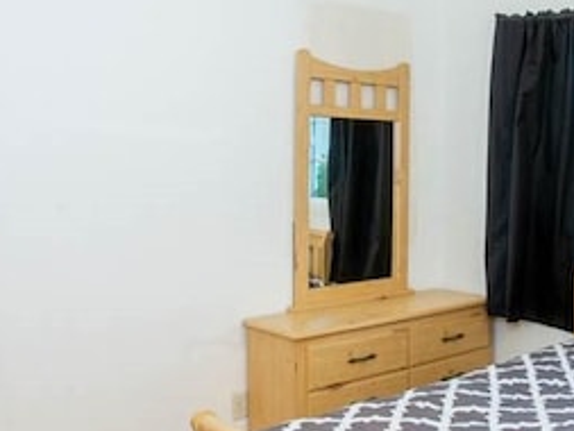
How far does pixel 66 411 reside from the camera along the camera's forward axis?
287cm

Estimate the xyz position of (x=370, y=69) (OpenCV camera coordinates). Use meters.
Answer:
(0.42, -0.72, 3.54)

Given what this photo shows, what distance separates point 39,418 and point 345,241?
1.46m

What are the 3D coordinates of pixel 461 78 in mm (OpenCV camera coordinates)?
(920, -721, 3688)

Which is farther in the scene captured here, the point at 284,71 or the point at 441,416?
the point at 284,71

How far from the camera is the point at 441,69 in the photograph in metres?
3.81

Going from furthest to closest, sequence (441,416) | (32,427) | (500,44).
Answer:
(500,44), (32,427), (441,416)

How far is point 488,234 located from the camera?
11.2 feet

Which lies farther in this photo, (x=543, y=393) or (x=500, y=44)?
(x=500, y=44)

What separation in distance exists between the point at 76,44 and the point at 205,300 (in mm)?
1125

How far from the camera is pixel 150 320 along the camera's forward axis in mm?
3026

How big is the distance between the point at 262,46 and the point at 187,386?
1467 mm

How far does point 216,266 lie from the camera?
317 cm

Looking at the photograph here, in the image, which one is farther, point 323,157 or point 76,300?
point 323,157

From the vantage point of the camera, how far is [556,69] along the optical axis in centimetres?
310

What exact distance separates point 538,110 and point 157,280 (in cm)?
181

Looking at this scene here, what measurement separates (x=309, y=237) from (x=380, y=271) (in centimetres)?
48

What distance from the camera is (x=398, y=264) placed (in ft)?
12.1

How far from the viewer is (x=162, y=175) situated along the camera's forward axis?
3.01 metres

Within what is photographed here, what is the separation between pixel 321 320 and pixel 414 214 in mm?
938

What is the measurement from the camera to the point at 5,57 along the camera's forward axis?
8.81ft

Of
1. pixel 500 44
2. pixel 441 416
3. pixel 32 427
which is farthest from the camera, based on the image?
pixel 500 44

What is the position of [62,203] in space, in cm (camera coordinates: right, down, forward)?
(-79, -5, 281)
